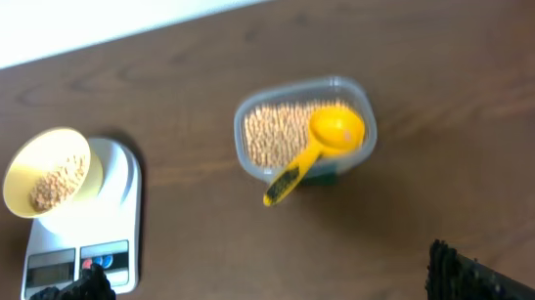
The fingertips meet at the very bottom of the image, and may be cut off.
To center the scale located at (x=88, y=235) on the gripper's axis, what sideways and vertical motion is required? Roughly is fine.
0.22 m to the left; 0.17 m down
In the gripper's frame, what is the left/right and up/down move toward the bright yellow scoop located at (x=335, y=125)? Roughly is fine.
0.09 m to the right; 0.04 m down
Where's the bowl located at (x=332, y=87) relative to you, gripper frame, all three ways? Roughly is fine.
0.09 m to the right; 0.00 m up; 0.33 m forward
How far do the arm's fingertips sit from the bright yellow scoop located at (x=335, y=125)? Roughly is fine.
0.31 m
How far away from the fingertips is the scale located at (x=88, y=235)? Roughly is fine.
0.39 m
